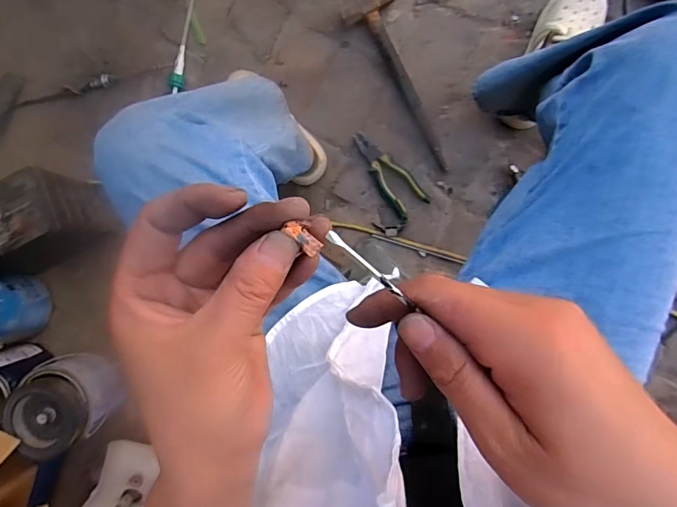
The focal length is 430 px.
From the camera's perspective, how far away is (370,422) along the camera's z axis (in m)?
0.316

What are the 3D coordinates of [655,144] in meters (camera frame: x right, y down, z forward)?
(0.261, -0.090, 0.395)

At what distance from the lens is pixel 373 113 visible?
2.893 ft

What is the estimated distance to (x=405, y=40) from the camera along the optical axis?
871 millimetres

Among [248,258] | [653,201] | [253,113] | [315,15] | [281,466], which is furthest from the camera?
[315,15]

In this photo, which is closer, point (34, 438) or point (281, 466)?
point (281, 466)

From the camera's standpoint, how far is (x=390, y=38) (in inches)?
34.41

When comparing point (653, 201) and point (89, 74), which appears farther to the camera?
point (89, 74)

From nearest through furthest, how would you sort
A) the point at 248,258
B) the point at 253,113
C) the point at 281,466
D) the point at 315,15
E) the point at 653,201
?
the point at 248,258 < the point at 281,466 < the point at 653,201 < the point at 253,113 < the point at 315,15

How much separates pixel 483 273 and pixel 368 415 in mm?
213

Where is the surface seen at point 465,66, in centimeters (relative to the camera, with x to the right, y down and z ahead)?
(23.5, -35.3, 86.2)

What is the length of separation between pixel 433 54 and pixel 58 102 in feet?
2.601

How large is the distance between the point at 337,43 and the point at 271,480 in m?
0.807

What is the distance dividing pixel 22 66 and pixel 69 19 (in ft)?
0.494

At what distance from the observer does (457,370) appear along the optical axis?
17.1 centimetres

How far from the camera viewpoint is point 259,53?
34.64 inches

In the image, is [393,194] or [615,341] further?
[393,194]

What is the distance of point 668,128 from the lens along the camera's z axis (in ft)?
1.284

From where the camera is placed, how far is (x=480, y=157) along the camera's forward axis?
0.872 m

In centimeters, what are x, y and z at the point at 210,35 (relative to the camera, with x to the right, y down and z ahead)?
(-26.6, -44.5, 88.0)

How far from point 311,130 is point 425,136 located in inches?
8.90

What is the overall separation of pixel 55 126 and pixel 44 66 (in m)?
0.128

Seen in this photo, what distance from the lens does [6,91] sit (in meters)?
0.899
